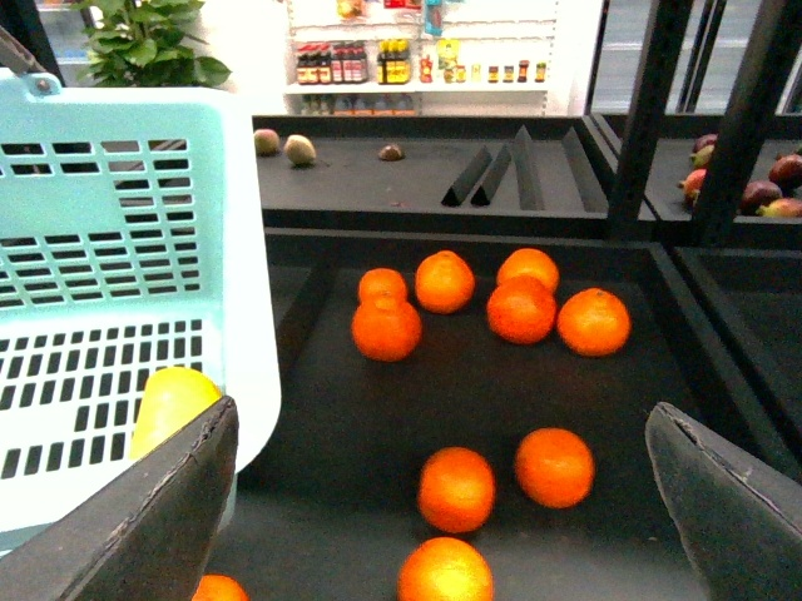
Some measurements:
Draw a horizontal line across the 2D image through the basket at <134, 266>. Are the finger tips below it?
Yes
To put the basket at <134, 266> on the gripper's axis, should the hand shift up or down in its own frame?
Down
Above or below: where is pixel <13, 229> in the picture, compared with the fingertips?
Above
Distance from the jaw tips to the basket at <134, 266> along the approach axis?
Roughly 29.4 cm
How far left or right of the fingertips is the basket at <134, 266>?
Left: 22.9 cm
